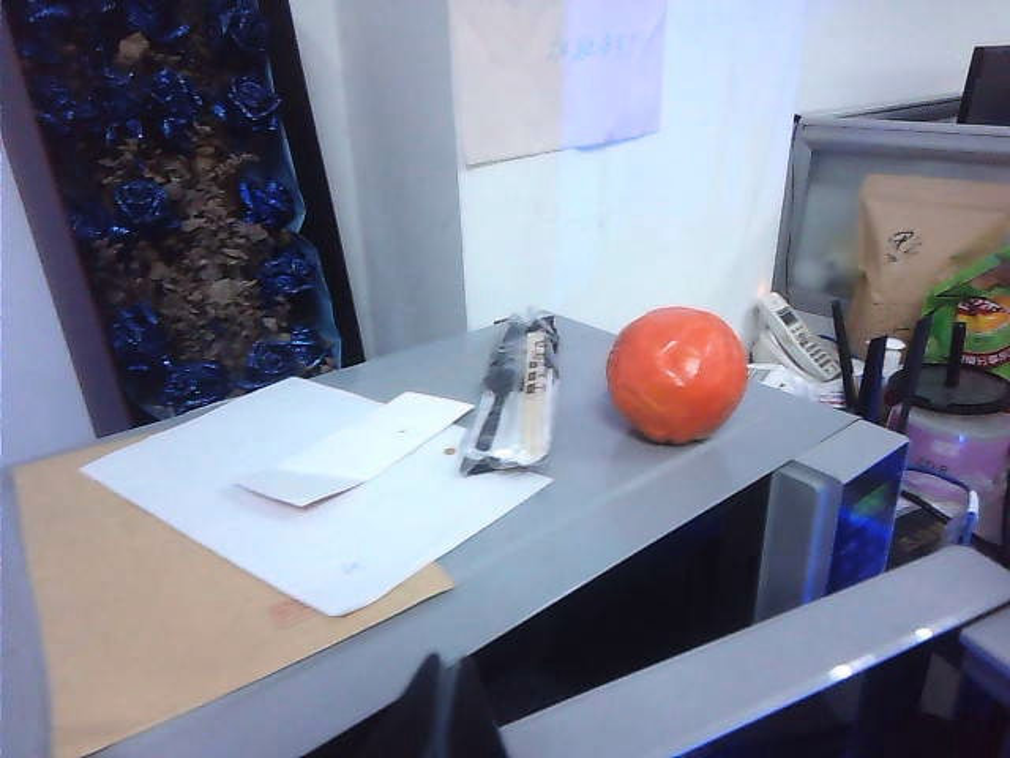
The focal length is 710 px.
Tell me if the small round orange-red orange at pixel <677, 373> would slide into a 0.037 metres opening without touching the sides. no
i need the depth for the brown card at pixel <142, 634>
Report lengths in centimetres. 27.4 centimetres
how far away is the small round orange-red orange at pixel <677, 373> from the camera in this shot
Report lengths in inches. 14.4 inches
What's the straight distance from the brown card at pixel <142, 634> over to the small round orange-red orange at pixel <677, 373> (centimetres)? 26.3 centimetres
